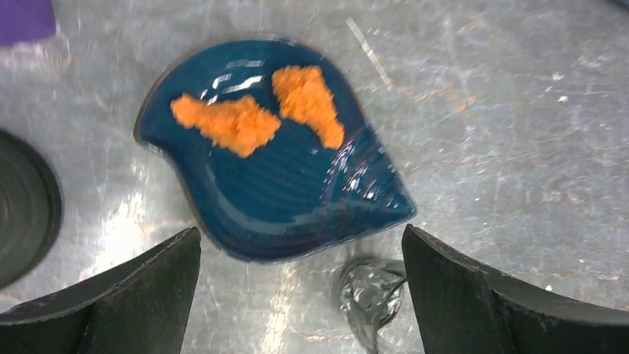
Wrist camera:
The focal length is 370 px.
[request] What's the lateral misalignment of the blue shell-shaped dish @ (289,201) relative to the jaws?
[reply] left 1 cm
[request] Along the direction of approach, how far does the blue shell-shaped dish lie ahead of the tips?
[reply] approximately 9 cm
